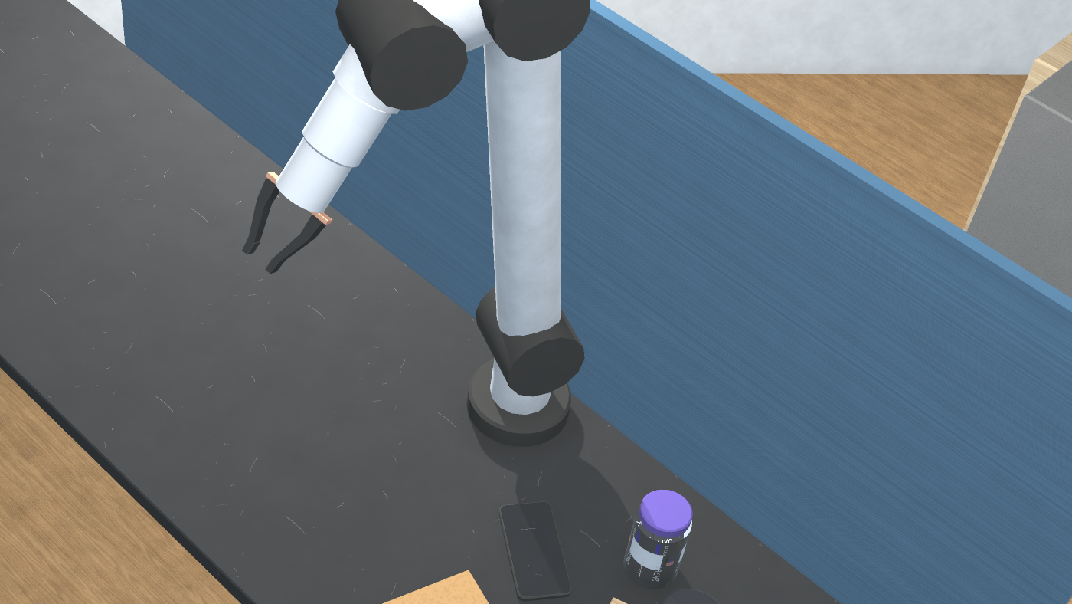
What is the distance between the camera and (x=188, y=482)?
1.94 m

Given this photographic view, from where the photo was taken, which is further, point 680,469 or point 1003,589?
point 680,469

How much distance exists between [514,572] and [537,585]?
0.105 ft

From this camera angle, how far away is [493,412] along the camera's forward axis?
2031mm

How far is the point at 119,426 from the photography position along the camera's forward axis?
1988mm

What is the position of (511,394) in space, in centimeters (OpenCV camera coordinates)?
(-3.2, 12.0, 201.1)

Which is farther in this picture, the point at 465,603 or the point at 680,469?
the point at 680,469

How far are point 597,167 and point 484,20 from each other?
2.017 feet

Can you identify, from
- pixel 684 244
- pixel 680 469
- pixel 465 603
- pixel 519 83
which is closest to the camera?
pixel 519 83

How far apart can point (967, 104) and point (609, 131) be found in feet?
8.22

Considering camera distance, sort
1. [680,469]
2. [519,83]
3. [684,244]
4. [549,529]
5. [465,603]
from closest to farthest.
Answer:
[519,83], [465,603], [549,529], [684,244], [680,469]

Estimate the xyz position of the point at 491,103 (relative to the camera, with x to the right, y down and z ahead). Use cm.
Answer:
(-4.8, -21.4, 166.5)

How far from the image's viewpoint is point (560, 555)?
1.92 metres

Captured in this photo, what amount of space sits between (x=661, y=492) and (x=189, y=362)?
672 millimetres

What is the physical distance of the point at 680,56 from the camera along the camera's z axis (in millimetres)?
1952

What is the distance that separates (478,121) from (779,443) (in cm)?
64.4

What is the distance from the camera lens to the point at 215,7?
2.65 metres

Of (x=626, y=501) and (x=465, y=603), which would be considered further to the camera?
(x=626, y=501)

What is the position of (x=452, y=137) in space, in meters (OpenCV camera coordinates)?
(-0.128, -0.250, 2.347)

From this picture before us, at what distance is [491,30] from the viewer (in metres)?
1.53

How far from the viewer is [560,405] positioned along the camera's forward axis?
2.05m

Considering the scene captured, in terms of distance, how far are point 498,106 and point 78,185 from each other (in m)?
0.91

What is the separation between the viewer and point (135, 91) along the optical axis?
2.46 metres
